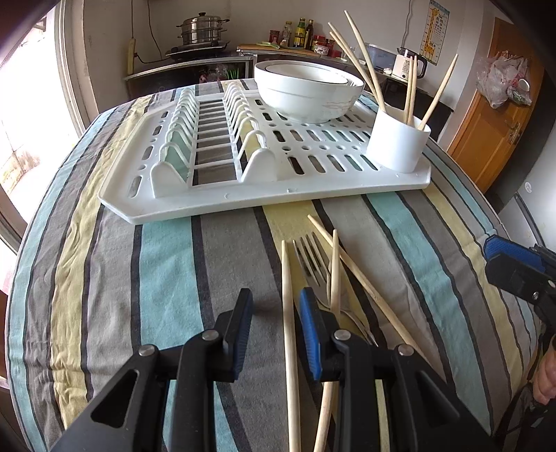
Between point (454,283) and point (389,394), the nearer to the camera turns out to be point (389,394).
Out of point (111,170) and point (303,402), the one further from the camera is point (111,170).
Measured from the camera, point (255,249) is 15.1 centimeters away.
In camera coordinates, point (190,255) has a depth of 14.4 centimeters.
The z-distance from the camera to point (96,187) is 17.9 centimeters.
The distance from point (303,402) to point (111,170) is 26.4 centimeters.
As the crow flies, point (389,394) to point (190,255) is 14.3 centimeters.
